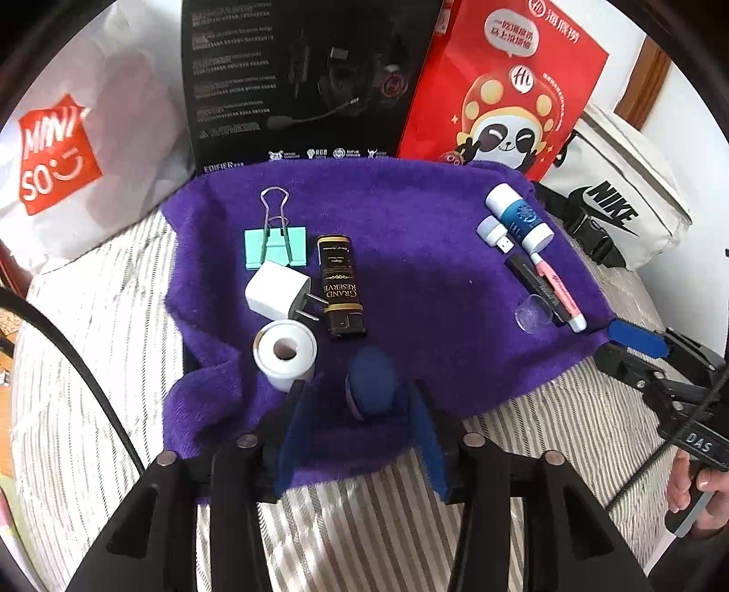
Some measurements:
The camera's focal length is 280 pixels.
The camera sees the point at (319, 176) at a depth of 20.6 centimetres.
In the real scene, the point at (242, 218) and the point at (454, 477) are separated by 20.8 centimetres, point to point.
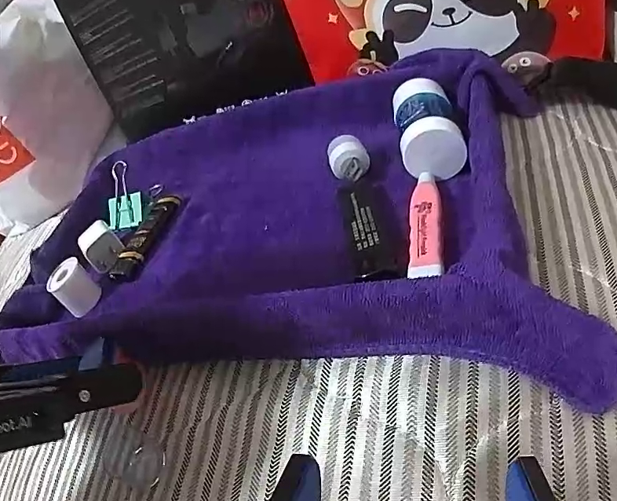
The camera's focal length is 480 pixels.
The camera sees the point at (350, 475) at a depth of 16.7 centimetres.
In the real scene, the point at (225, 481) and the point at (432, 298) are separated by 11.5 centimetres, point to point.
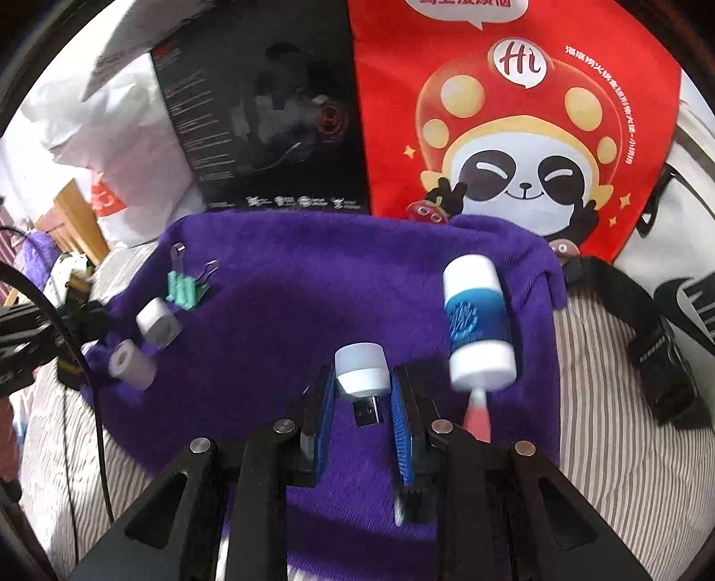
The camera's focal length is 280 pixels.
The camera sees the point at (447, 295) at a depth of 15.9 centimetres.
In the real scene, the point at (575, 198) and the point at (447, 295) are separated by 12.4 centimetres, point to point.
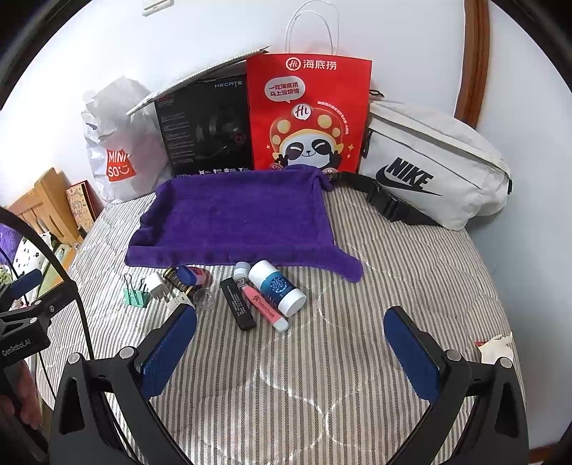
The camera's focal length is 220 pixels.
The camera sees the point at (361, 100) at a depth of 33.9 centimetres.
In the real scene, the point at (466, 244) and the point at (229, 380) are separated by 47.9 centimetres, point to point.
